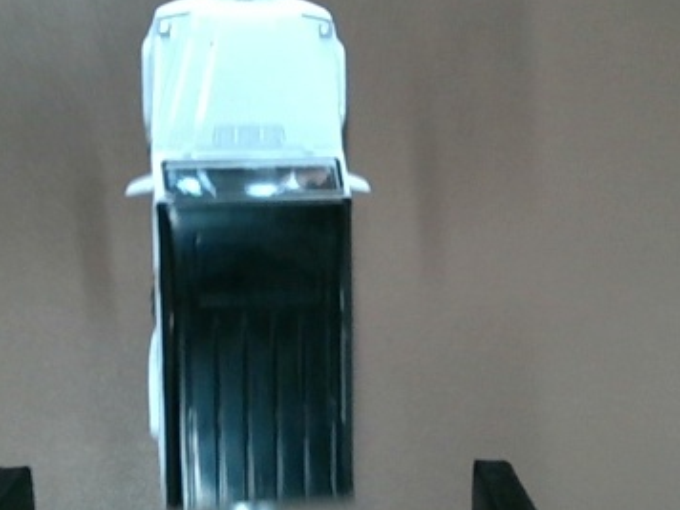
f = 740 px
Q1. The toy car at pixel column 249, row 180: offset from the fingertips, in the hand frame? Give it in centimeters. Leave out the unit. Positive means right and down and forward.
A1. -0.1, -6.7, -0.7

